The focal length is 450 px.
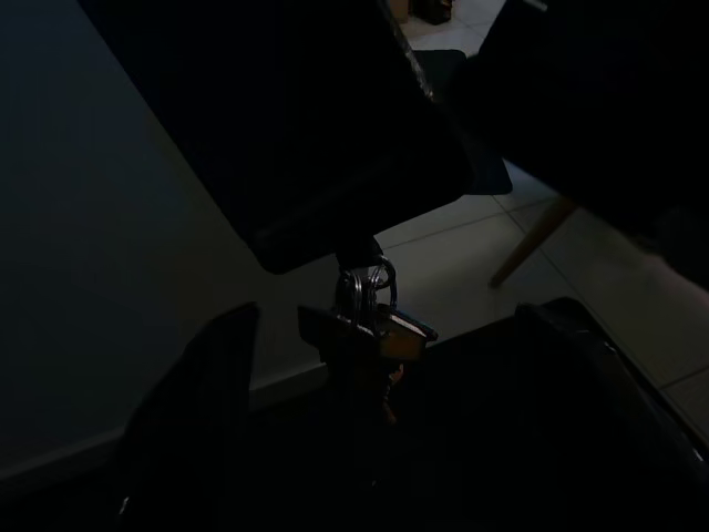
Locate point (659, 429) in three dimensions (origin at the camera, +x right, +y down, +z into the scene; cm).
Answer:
(4.6, 2.4, 6.9)

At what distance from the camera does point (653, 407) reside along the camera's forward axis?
2.89 inches

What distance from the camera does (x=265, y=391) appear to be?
2.722 feet

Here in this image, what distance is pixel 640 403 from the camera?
73 mm

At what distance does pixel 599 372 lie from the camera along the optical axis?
0.08 meters

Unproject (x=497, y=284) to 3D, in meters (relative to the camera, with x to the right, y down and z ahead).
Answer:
(0.322, 0.033, 1.036)

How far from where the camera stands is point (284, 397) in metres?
0.87

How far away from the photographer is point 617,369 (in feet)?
0.26

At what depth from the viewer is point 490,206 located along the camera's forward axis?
1.19 m

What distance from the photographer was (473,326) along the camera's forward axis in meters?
0.98

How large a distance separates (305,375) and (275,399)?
0.272 ft

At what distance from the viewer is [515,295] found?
1037 millimetres

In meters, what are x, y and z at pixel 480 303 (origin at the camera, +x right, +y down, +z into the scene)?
(0.275, 0.075, 1.015)
